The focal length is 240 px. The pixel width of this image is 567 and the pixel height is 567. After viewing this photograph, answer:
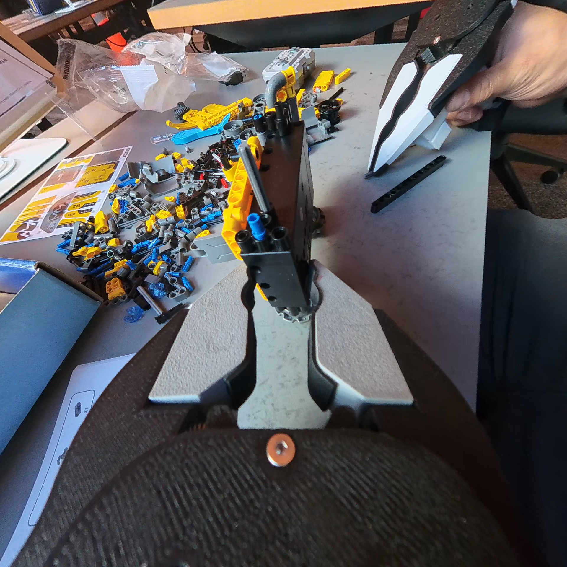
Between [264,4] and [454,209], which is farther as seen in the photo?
[264,4]

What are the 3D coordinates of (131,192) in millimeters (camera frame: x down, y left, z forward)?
(-109, 183, 285)

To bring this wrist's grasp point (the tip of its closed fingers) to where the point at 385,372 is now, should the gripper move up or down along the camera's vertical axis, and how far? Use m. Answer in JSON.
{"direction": "down", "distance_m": 0.041}

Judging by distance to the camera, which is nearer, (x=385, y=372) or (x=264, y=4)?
(x=385, y=372)

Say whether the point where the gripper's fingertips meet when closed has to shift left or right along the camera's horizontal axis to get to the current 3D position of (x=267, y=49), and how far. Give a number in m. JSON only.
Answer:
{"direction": "left", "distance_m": 0.041}

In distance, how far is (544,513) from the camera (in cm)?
17.4

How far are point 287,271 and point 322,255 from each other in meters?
0.106

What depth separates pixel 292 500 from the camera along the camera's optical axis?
0.043 metres

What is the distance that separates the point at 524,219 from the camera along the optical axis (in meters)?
0.303

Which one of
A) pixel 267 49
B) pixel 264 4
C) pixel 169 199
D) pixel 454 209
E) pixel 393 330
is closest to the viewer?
pixel 393 330

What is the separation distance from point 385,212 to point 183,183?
0.237m

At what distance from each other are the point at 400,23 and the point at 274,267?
3.021m

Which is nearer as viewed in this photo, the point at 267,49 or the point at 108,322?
the point at 108,322

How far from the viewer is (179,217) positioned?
0.853ft

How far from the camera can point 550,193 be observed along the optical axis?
1.040 meters

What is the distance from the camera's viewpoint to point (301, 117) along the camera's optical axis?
321 mm

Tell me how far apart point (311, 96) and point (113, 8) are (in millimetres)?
1919

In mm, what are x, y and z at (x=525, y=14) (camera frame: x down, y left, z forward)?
(-219, -197, 193)

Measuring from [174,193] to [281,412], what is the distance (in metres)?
0.278

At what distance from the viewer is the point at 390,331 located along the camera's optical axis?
3.30 inches

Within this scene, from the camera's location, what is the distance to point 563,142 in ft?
3.832

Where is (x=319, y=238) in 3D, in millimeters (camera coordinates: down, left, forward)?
(-42, -34, 224)

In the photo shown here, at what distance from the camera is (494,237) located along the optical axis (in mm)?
298

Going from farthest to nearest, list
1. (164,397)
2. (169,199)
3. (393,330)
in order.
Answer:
(169,199), (393,330), (164,397)

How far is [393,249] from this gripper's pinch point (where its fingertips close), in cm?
10.9

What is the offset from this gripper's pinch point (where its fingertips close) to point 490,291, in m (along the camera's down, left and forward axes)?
(0.025, -0.244, 0.129)

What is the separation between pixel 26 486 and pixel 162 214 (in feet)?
0.773
